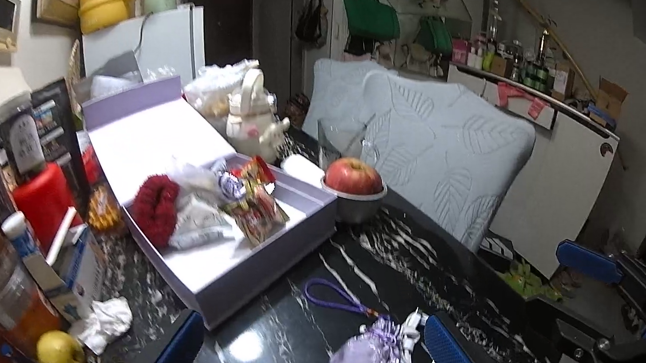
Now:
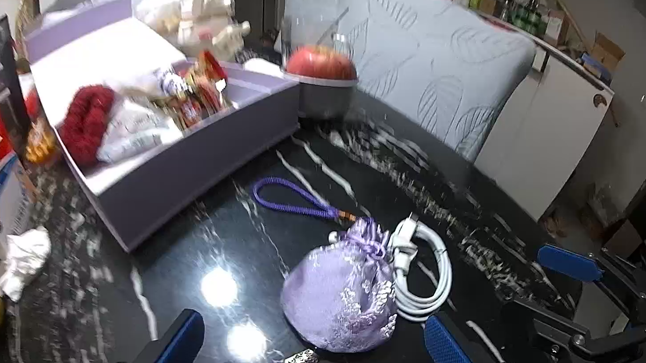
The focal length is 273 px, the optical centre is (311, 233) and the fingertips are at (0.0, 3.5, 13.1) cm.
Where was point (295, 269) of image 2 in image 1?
[338, 351]
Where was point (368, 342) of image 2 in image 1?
out of view
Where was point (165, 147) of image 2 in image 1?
[239, 258]
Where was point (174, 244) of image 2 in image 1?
[247, 327]
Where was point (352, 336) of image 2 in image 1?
out of view
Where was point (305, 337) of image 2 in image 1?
out of view
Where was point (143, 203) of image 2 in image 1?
[224, 297]
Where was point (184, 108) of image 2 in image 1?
[248, 217]
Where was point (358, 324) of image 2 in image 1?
out of view
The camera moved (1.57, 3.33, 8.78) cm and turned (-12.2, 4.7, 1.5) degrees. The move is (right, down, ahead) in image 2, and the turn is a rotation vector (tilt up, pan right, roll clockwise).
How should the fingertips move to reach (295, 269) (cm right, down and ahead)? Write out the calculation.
Same point in image 1: (338, 351)
Lens distortion: too large to triangulate
Depth by eye ≈ 15.4 cm
Right of the camera = (x - centre x) · depth / focal length = (295 - 311) · 15.4 / 273 = -0.9 cm
Down from the camera = (y - centre y) · depth / focal length = (269 - 233) · 15.4 / 273 = 2.0 cm
Offset = (right, down, depth) - fingertips = (-0.9, 2.0, 15.4) - (0.0, 3.5, 13.1) = (-0.9, -1.5, 2.3) cm
Between the fingers? no
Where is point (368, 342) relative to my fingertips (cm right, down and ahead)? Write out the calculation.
Same point in image 1: out of view, so can't triangulate
Depth by eye ≈ 13.1 cm
Right of the camera ≈ 2.9 cm
Down from the camera ≈ 5.7 cm
Offset = (right, down, depth) - fingertips = (2.9, 5.7, 13.1) - (0.0, 3.5, 13.1) = (2.9, 2.2, 0.0) cm
Between the fingers? no
